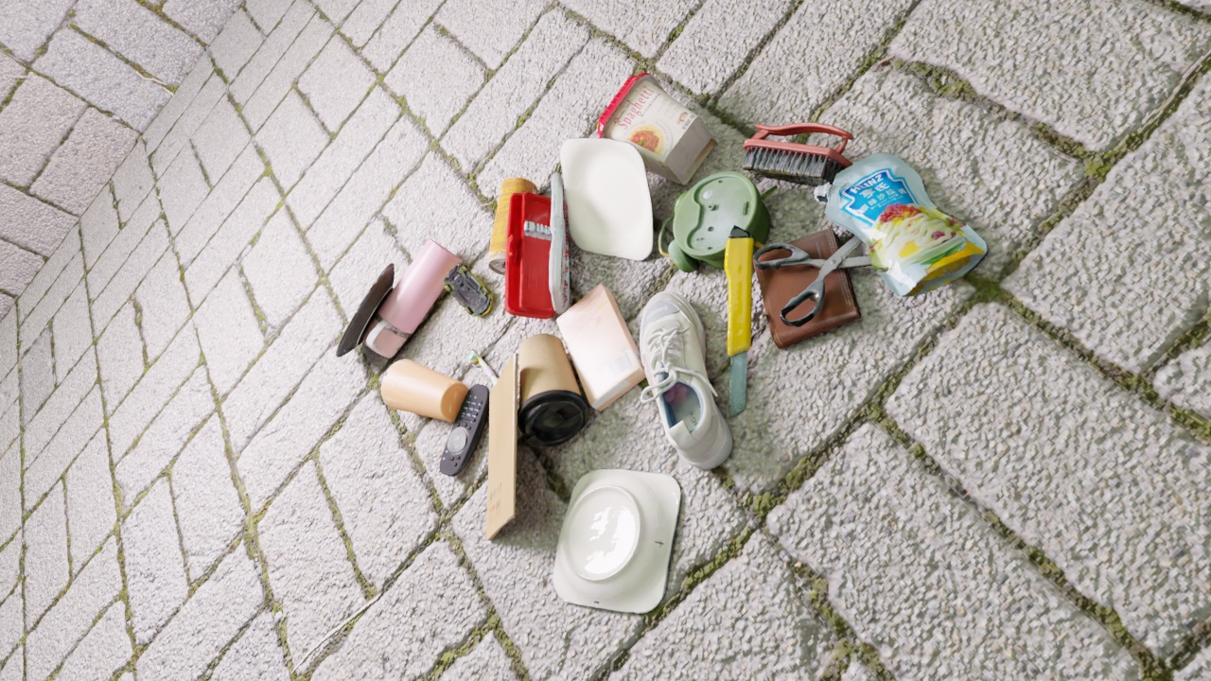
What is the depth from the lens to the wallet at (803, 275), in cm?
98.0
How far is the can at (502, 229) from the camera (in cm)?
131.8
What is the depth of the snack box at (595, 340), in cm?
113.4
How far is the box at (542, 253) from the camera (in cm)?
122.4
